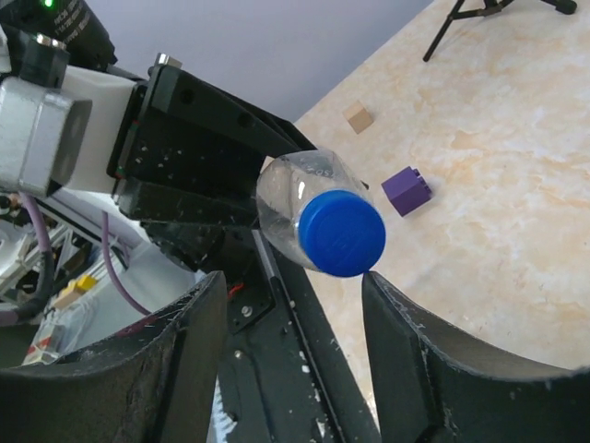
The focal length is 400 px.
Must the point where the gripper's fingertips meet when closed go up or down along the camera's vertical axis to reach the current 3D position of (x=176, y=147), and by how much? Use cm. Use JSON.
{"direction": "up", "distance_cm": 6.0}

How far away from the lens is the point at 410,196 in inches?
16.94

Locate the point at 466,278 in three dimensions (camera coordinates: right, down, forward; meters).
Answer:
(0.157, 0.052, 0.359)

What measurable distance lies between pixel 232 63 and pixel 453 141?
42.2 centimetres

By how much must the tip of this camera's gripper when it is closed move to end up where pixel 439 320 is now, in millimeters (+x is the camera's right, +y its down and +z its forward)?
(35, 3, -52)

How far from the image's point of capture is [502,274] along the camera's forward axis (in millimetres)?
340

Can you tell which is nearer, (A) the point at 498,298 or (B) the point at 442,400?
(B) the point at 442,400

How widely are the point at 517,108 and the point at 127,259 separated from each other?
737 mm

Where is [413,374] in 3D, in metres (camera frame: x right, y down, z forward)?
(0.025, 0.032, 0.081)

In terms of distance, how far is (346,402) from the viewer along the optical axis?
36.6 cm

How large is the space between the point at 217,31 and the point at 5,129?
59.6cm

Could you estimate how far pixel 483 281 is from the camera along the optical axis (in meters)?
0.347

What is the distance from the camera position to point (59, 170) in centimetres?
16.4

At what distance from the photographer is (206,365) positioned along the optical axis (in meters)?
0.114

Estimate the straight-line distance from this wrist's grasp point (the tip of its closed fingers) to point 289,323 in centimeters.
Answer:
32.2

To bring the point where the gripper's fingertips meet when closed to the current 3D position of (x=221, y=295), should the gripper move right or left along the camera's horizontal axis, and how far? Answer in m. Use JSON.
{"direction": "left", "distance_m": 0.025}

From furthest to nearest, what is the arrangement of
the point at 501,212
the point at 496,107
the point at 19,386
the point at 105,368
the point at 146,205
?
the point at 496,107, the point at 501,212, the point at 146,205, the point at 105,368, the point at 19,386

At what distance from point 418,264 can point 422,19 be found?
0.479 meters

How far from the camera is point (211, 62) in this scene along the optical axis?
69.3cm

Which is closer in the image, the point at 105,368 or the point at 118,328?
the point at 105,368

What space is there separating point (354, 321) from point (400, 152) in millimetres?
230

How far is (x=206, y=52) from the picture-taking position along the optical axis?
682 millimetres

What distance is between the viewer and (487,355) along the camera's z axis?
0.242 feet

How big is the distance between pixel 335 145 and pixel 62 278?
2.598 feet

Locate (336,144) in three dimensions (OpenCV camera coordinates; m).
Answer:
(0.065, -0.118, 0.612)

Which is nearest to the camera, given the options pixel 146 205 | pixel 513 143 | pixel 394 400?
pixel 394 400

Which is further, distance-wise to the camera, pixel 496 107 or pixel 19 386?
pixel 496 107
